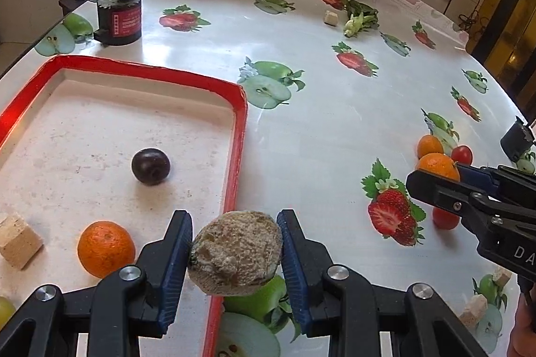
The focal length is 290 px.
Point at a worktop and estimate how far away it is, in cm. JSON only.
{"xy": [318, 127], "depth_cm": 29.1}
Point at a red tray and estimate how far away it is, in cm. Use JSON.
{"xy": [235, 164], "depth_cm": 20.9}
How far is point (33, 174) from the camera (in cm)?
19.5
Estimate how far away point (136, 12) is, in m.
0.315
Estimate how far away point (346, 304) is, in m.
0.064
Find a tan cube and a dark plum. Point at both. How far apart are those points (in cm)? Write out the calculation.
Tan cube: pixel (14, 241), depth ≈ 13.7 cm
Dark plum: pixel (150, 165), depth ≈ 20.0 cm
Difference in the image plane ≈ 9.2 cm
Depth difference = 20.0 - 13.7 = 6.3 cm
Straight-line distance = √(difference in the image plane² + depth difference²) = √(9.2² + 6.3²) = 11.2 cm
